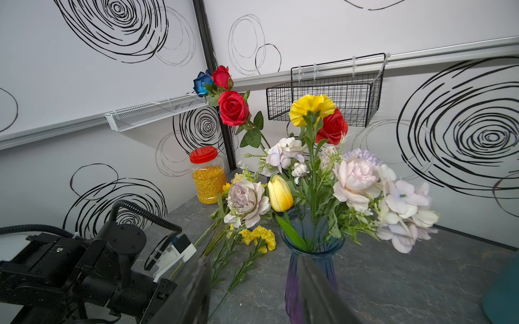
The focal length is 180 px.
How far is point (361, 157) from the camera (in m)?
0.266
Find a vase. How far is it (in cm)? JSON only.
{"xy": [314, 233], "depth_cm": 27.8}
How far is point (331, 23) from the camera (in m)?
0.514
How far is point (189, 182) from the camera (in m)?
0.877
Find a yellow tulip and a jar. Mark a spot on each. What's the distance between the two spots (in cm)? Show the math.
Yellow tulip: pixel (280, 195), depth ~ 24.3 cm
Jar: pixel (208, 171), depth ~ 70.8 cm
Gap across the image ~ 21.3 cm
Depth gap = 70.8 - 24.3 = 46.5 cm
Total distance = sqrt(gap across the image**2 + depth gap**2) = sqrt(21.3**2 + 46.5**2) = 51.1 cm
